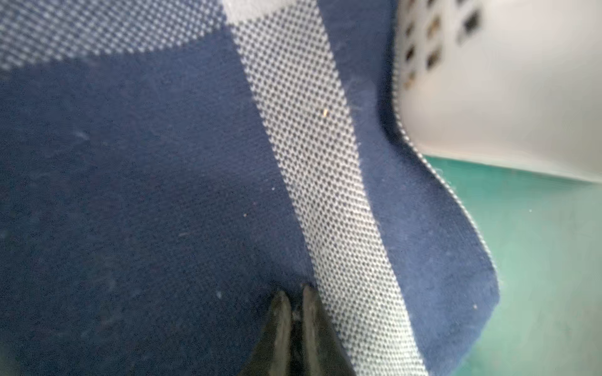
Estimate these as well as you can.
What's the distance from my viewpoint to the spot at [269, 328]? In inches, please. Just the number.
Answer: 2.8
how far is the spot at [91, 355] from the spot at [274, 359] in real life
In inches, please. Just the number.
Answer: 2.7
Check whether the distance from the camera to the spot at [166, 191] is below 5 inches. Reply YES or NO.
Answer: YES
what depth is the spot at [113, 22] at
In inches, please. Just the number.
Answer: 2.5
am i right that the spot at [310, 303] is further from camera than the spot at [274, 359]
Reply YES or NO.
Answer: YES
please estimate depth for the spot at [67, 279]
In inches, please. Just the number.
Answer: 2.8
how far away is the spot at [91, 355] from the camera in this shot
In inches, please. Just the number.
Answer: 2.9
